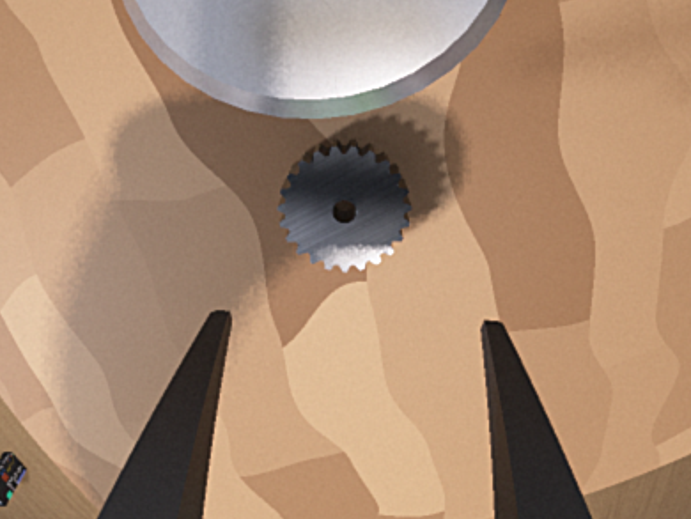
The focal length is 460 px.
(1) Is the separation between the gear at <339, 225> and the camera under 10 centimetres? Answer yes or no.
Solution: No.
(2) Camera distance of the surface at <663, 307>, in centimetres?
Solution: I'd estimate 22 centimetres.
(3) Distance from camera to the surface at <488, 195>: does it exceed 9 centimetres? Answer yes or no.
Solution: Yes.
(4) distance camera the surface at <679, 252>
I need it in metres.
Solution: Roughly 0.21 metres from the viewpoint.
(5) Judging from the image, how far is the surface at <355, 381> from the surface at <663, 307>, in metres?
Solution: They're about 0.18 metres apart.
